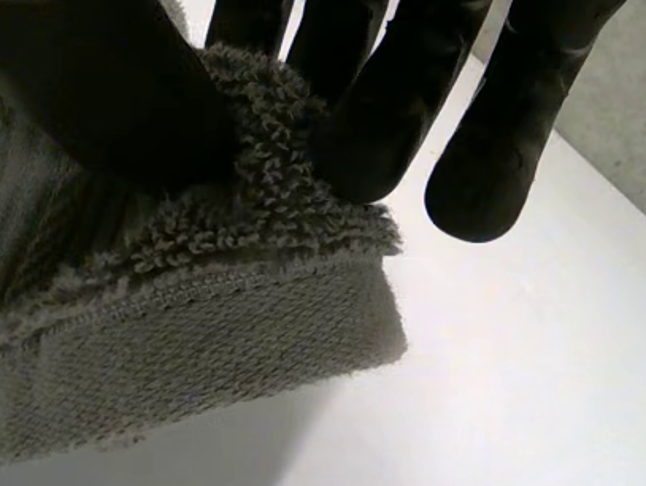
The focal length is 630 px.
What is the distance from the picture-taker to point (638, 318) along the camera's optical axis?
1.487 ft

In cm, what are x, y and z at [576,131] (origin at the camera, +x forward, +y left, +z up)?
(65.9, -25.9, 11.4)

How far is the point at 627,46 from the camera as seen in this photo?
614mm

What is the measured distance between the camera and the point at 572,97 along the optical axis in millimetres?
650

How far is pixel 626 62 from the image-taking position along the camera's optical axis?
619 millimetres

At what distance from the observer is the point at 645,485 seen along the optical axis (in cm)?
32.5

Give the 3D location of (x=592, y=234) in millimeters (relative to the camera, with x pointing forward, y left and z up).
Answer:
(513, -213, 7)

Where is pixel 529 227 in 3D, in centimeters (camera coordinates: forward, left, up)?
(44.7, -14.3, 1.0)

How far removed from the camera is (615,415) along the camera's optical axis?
347 millimetres

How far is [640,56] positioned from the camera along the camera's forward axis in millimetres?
612

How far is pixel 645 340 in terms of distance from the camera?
0.435m

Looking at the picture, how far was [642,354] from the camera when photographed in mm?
416
